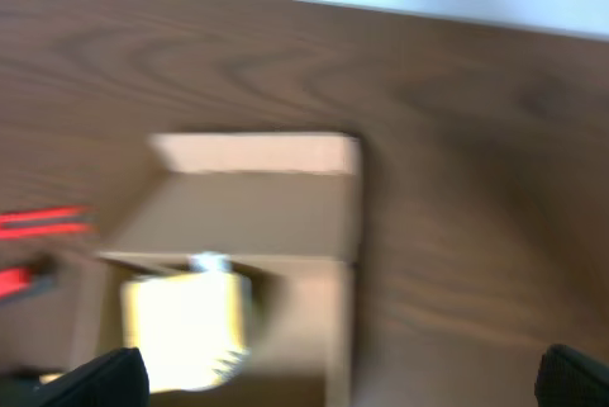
Is the red cutter at 55,221 left or right of the robot hand?
A) left
B) right
A
Is the gripper going to be short of the red cutter at 55,221 even after moving 13 centimetres in the direction it points?
A) Yes
B) No
A
